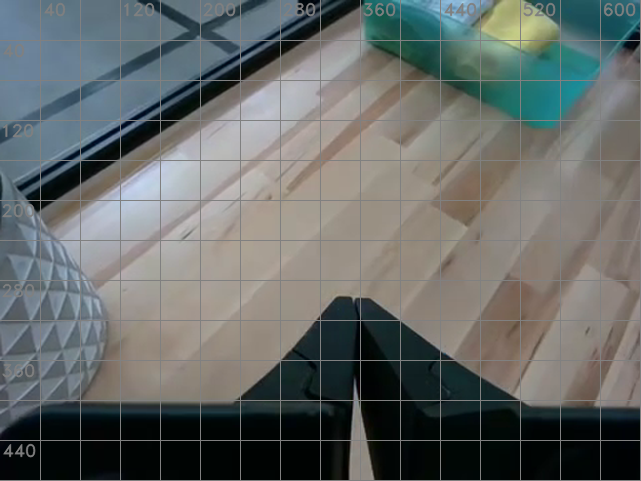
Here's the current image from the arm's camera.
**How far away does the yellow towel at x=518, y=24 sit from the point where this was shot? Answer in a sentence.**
The distance between the camera and the yellow towel at x=518, y=24 comes out to 473 millimeters.

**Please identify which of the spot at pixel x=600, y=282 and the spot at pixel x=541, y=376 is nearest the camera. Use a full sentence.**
Looking at the spot at pixel x=600, y=282 and the spot at pixel x=541, y=376, the camera sits closer to the spot at pixel x=541, y=376.

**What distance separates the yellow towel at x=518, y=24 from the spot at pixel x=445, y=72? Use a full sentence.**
As the crow flies, the yellow towel at x=518, y=24 to the spot at pixel x=445, y=72 is 98 millimeters.

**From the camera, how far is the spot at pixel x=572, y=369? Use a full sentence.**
Along the camera's viewing axis, the spot at pixel x=572, y=369 is 296 millimeters out.

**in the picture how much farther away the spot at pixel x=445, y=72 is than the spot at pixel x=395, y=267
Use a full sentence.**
The extra depth of the spot at pixel x=445, y=72 over the spot at pixel x=395, y=267 is 134 millimeters.

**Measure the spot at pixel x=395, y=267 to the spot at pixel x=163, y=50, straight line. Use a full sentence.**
Taking depth into account, the spot at pixel x=395, y=267 and the spot at pixel x=163, y=50 are 2087 millimeters apart.

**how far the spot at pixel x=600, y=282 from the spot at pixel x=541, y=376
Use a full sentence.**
The actual distance between the spot at pixel x=600, y=282 and the spot at pixel x=541, y=376 is close to 102 millimeters.

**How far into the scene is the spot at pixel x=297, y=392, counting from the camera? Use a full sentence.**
The estimated depth of the spot at pixel x=297, y=392 from the camera is 61 millimeters.

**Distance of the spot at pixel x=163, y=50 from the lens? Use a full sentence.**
The spot at pixel x=163, y=50 has a depth from the camera of 2033 millimeters.

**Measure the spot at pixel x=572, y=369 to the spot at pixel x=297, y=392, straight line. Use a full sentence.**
In the real scene, the spot at pixel x=572, y=369 and the spot at pixel x=297, y=392 are separated by 303 millimeters, point to point.

